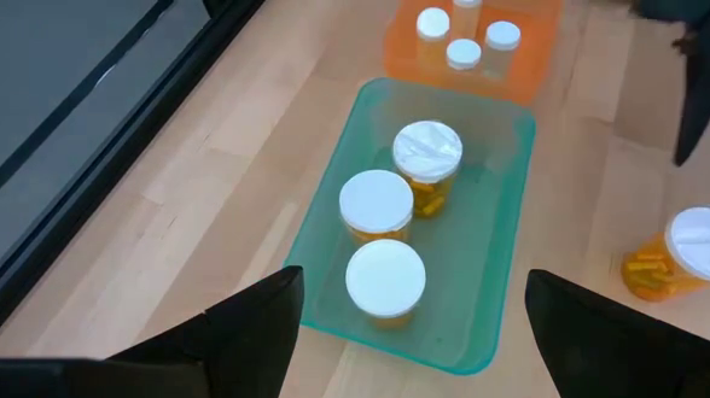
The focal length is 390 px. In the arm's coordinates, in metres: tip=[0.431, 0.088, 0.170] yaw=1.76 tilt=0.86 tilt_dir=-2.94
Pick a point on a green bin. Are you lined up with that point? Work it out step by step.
Green bin: at (498, 316)
Spot straight below the gripper: (401, 377)
Offset right in the image ~ 0.069 m
Offset up in the image ~ 0.041 m
Image right, in the arm's axes = (cos(yaw), sin(yaw)) = (cos(1.76), sin(1.76)) = (-0.188, 0.982)
Image up, in the arm's axes = (-sin(yaw), cos(yaw)) = (-0.982, -0.188)
Move = offset right * image right + offset up * image up = 0.069 * (-0.188, 0.982) + 0.041 * (-0.982, -0.188) = (-0.053, 0.060) m
Target = tip + move = (0.431, 0.088) + (-0.053, 0.060) = (0.378, 0.148) m
Distance to move = sqrt((-0.053)**2 + 0.060**2) = 0.080 m
Lined up (within 0.02 m)? 0.080 >= 0.02, so no
